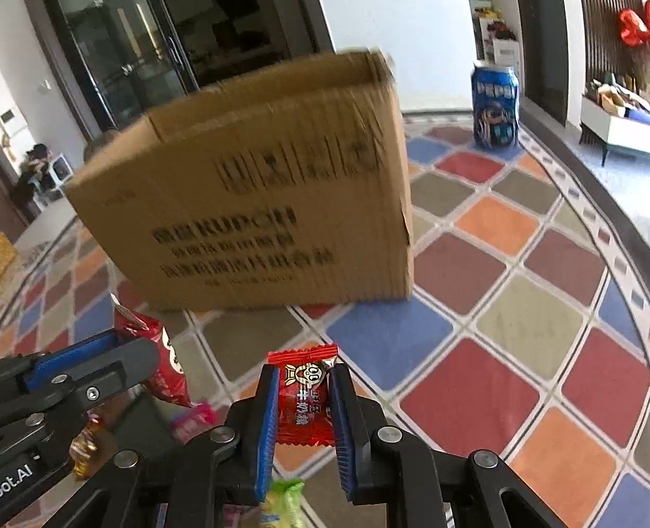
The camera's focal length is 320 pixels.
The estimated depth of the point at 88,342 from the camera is 11.6 cm.
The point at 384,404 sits 17.5 cm from the camera.
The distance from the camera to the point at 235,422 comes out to 8.1 cm.
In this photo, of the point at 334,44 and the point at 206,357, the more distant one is the point at 334,44.
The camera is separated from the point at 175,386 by 13.4 cm.
